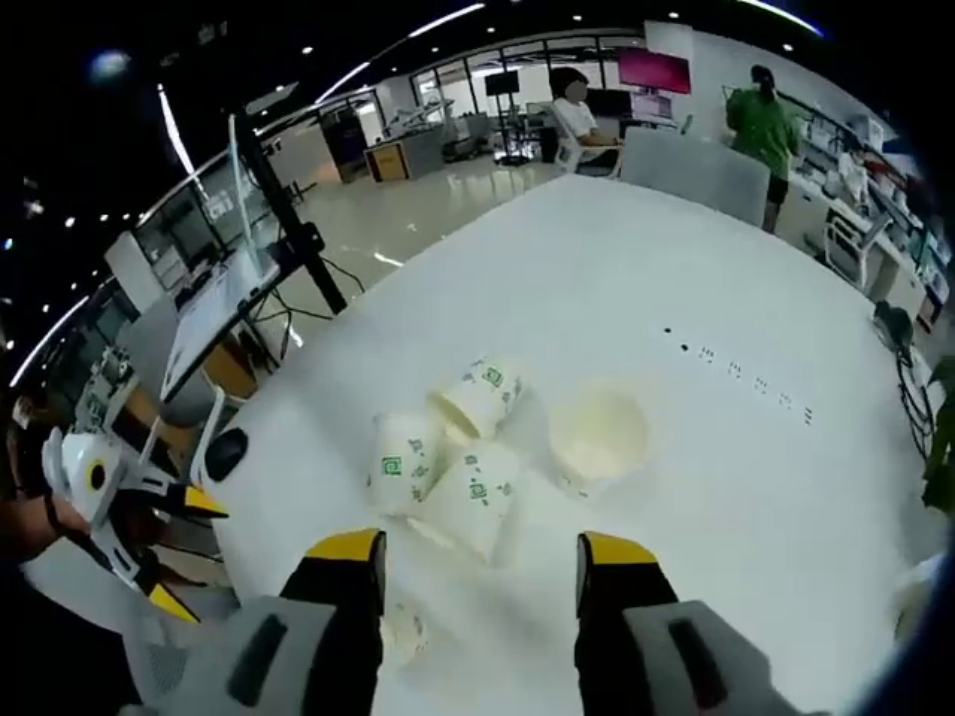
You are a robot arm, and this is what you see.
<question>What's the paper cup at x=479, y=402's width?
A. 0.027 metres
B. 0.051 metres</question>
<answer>B</answer>
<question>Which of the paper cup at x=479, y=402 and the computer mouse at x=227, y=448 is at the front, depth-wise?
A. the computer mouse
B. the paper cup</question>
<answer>B</answer>
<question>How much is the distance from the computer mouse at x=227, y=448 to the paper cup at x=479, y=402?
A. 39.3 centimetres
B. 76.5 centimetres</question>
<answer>A</answer>
